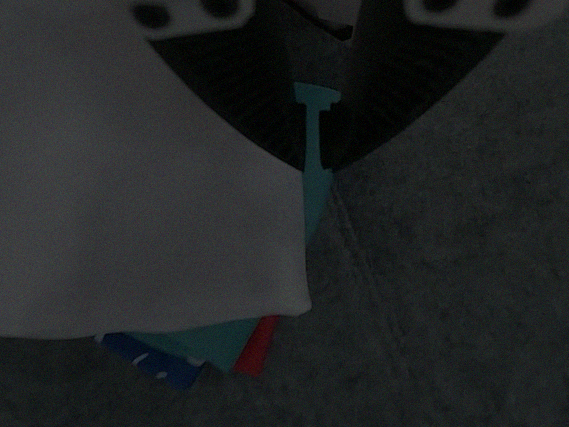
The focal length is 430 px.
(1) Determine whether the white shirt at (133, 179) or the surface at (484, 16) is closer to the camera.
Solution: surface at (484, 16)
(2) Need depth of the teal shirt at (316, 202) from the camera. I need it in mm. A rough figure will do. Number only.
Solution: 199
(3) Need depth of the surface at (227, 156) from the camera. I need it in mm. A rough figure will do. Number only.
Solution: 177
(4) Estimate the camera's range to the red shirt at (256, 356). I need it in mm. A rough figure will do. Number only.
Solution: 231
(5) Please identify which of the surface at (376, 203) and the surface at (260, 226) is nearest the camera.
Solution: surface at (260, 226)
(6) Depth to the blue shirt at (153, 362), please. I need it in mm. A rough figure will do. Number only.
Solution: 226
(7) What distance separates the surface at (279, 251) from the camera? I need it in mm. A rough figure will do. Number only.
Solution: 174
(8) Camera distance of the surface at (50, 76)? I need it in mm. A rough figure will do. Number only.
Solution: 190
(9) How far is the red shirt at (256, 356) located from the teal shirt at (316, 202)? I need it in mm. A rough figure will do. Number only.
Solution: 92
